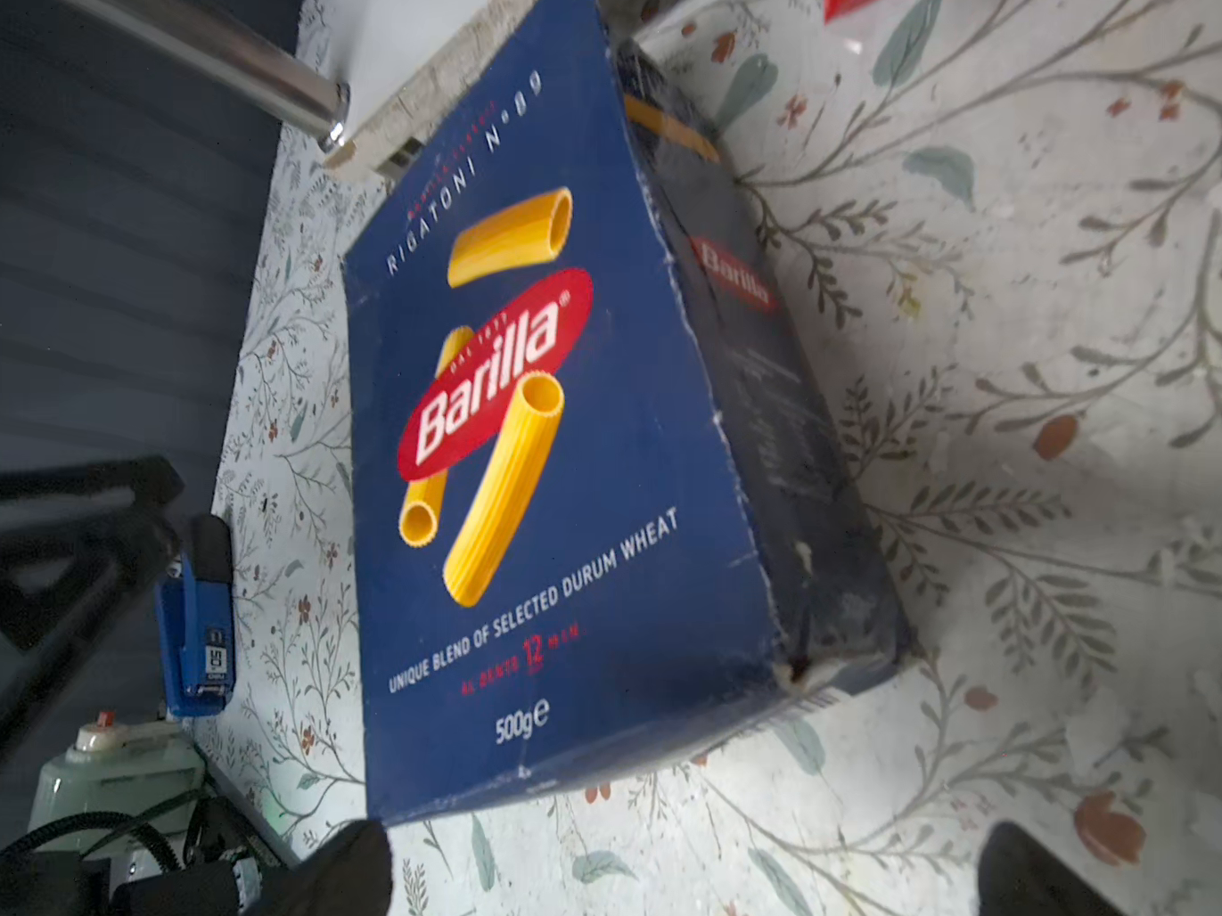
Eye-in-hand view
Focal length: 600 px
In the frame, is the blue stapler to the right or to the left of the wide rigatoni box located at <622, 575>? Left.
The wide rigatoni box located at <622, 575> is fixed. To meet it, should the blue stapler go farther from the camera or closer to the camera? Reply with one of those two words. Closer.
